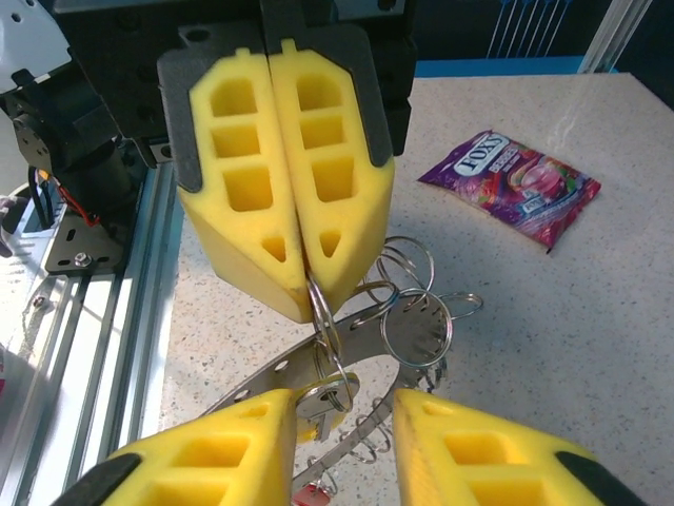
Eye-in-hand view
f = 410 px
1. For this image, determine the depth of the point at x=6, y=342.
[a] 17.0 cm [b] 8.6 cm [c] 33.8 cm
c
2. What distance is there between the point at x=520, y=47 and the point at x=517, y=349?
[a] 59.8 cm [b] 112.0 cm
a
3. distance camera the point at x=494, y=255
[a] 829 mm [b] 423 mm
b
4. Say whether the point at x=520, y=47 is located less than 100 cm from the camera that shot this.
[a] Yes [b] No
a
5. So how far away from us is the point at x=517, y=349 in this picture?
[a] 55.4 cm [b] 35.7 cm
b
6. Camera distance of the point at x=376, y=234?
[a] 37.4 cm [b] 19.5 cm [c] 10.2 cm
c
